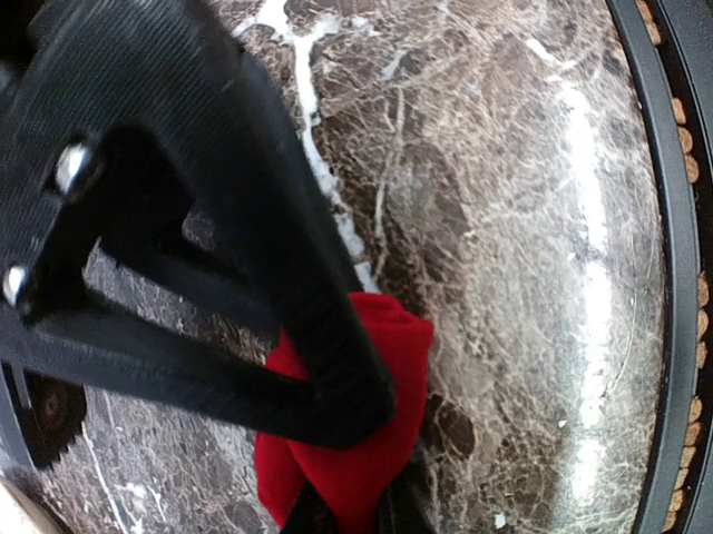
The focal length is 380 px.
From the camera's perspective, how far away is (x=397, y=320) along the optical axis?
0.249ft

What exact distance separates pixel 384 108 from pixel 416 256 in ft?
0.14

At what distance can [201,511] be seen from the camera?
0.410ft

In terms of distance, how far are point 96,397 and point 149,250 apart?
116 millimetres

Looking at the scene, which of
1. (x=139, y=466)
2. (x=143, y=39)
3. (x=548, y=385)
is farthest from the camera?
(x=139, y=466)

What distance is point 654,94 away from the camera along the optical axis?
2.90 inches

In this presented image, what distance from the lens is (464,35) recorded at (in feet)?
0.31

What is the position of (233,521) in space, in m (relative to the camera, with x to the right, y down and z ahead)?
(-0.043, 0.096, 0.119)

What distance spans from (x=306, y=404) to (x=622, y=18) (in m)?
0.13

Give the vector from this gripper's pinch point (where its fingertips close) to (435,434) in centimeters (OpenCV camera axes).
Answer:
(2.1, -0.7, 0.4)

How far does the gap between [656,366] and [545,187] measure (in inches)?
2.19

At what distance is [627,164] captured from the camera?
0.08m

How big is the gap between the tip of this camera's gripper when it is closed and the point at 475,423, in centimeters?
3.3

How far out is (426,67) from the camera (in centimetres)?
9.8

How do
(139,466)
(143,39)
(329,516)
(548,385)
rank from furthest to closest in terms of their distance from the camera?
(139,466) → (548,385) → (329,516) → (143,39)

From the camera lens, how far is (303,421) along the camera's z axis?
65mm

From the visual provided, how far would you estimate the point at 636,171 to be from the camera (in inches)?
3.03

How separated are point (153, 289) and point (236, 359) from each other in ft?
0.28

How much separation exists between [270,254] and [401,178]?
5.9 centimetres

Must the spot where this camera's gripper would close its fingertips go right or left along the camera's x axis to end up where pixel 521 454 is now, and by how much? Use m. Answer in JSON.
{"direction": "right", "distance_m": 0.044}

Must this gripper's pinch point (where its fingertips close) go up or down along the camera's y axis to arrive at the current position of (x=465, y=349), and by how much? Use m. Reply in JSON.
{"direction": "up", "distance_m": 0.031}

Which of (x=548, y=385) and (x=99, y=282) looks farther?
(x=99, y=282)

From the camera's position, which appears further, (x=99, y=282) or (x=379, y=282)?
(x=99, y=282)

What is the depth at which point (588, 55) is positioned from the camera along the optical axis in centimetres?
8.1

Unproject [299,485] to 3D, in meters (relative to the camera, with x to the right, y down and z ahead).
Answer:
(-0.011, 0.051, 0.080)

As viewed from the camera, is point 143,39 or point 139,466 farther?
point 139,466

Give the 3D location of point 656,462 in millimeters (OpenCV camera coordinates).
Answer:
(84, 53, 71)
